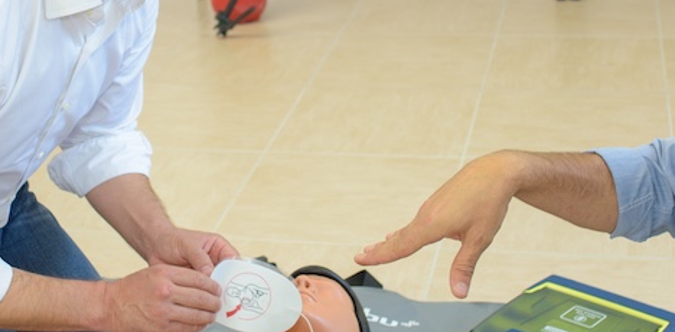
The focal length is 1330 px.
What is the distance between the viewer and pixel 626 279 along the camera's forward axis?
8.07 ft

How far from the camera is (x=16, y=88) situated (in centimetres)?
166

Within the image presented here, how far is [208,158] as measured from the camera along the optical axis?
3117 mm

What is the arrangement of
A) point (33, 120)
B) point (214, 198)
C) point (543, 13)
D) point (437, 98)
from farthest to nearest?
point (543, 13), point (437, 98), point (214, 198), point (33, 120)

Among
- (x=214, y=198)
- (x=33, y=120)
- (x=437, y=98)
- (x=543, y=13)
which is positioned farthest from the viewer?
(x=543, y=13)

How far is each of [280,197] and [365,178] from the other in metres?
0.21

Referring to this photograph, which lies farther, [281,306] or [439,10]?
[439,10]

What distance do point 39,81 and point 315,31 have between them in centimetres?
244

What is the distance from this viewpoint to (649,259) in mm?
2531

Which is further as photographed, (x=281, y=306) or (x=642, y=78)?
(x=642, y=78)

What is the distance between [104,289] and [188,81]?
203 cm

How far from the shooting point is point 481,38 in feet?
12.9

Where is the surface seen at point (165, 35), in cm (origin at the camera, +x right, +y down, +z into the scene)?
(-53, -40, 411)

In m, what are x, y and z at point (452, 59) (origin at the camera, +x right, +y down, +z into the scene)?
(0.32, -0.30, 3.74)

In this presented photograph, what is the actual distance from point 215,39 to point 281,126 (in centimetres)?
83

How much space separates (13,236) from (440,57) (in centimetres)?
195

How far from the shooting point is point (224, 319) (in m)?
1.81

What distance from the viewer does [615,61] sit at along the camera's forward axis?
12.0 ft

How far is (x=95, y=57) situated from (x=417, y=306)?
782 mm

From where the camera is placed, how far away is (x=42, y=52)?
1.67 m

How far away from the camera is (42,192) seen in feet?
9.83

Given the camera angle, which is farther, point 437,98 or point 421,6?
point 421,6

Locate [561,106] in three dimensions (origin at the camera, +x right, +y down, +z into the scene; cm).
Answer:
(56, -15, 332)
